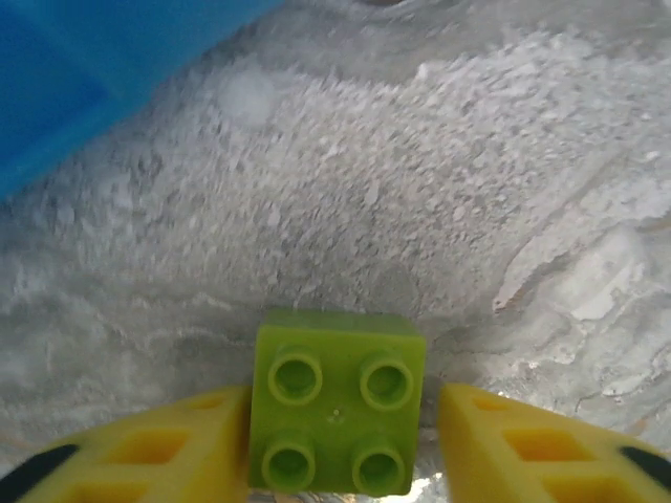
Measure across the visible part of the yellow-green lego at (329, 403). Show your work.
Real span ≈ 3.1 cm
Endpoints: (253, 398), (418, 409)
Span in the image = √((418 - 253)² + (409 - 398)²) = 165 px
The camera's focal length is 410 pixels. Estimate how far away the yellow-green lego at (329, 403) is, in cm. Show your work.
Distance = focal length · real span / span in the image = 410 · 3.1 / 165 = 7.7 cm
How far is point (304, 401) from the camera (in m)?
0.072
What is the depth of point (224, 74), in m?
0.090
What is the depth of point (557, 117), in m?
0.095
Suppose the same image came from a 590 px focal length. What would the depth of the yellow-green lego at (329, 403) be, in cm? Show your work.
Distance = focal length · real span / span in the image = 590 · 3.1 / 165 = 11.1 cm
